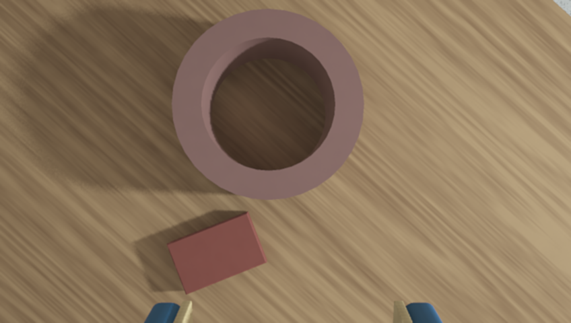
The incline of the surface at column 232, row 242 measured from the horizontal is 0 degrees.
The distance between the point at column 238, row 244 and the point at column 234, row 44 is 12.4 centimeters.
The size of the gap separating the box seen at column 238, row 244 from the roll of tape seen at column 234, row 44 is 1.1 centimeters.
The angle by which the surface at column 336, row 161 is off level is 0 degrees.
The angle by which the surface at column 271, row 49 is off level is 90 degrees.
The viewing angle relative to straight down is 3 degrees.
